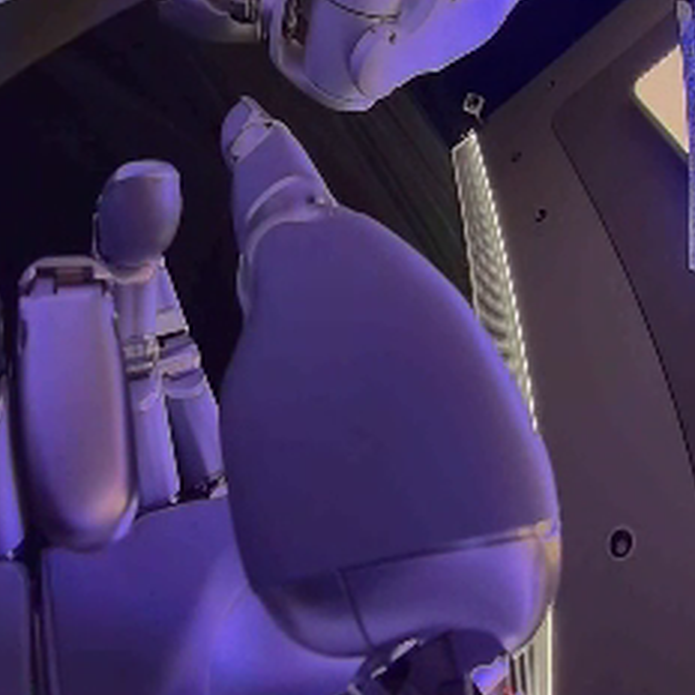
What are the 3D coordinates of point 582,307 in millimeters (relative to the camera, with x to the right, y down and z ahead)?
(1024, -102, 1638)

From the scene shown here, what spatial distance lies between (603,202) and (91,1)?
7.090 feet

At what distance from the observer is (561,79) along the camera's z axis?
2.456 m

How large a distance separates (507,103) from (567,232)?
1392mm

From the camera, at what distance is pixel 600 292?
5.266ft

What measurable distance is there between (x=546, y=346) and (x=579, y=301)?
0.722ft

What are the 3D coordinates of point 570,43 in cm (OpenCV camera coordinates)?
(181.2, -171.3, 253.3)

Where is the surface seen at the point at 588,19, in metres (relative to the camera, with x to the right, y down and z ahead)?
(1.960, -1.827, 2.422)

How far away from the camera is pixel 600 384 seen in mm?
1435

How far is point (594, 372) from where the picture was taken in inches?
58.12

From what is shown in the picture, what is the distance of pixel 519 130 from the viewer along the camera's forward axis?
2537mm

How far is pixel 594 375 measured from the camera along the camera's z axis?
147.2cm

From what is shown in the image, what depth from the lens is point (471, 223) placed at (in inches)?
96.05

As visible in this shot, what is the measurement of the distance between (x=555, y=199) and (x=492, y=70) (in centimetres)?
123.0

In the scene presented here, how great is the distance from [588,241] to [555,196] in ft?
1.231

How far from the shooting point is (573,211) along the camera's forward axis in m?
1.902

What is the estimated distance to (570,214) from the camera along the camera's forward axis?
6.249 feet
